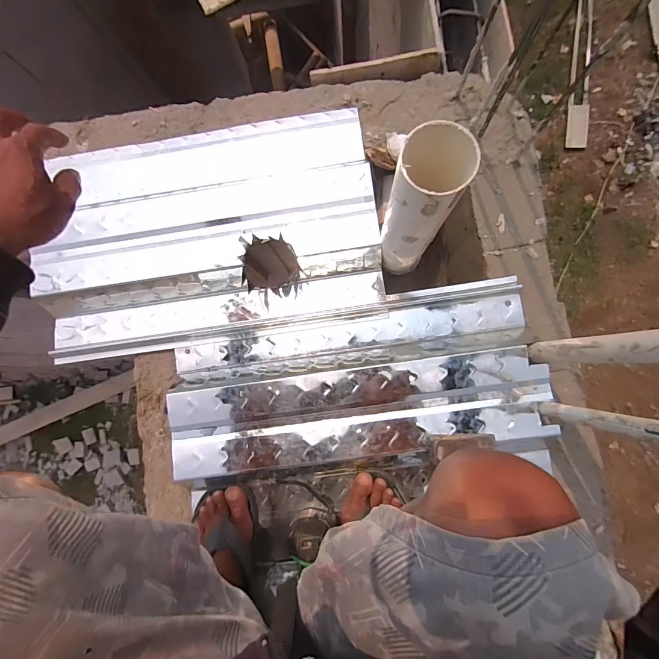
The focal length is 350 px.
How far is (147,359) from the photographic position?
0.631 meters

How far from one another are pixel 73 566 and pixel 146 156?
0.659 m

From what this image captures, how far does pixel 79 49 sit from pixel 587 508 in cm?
259.6

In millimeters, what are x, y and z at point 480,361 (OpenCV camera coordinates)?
(232, 50, 543)

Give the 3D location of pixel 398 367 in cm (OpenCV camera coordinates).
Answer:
(10.8, 5.9, 55.2)

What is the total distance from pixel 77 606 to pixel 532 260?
2.232 ft

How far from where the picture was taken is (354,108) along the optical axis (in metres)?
0.630

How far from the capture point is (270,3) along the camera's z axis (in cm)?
198.0

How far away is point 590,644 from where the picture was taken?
0.178m

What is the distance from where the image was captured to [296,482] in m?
0.599

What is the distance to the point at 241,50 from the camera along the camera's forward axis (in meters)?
2.170

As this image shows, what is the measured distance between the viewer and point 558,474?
564 millimetres

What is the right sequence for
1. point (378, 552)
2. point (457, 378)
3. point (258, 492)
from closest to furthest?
point (378, 552) < point (457, 378) < point (258, 492)

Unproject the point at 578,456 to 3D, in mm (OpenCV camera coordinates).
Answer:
(396, 202, 561)

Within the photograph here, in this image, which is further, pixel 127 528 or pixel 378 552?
pixel 127 528

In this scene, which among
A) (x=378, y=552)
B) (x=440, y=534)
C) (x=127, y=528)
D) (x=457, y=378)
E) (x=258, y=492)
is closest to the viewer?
(x=440, y=534)

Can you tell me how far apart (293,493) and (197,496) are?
0.531 ft

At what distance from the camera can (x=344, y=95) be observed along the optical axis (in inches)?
24.92

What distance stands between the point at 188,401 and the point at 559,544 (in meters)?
0.517

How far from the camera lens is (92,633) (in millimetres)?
214

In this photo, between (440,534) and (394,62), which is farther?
(394,62)

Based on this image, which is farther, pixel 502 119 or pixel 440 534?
pixel 502 119

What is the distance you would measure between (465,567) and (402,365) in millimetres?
377
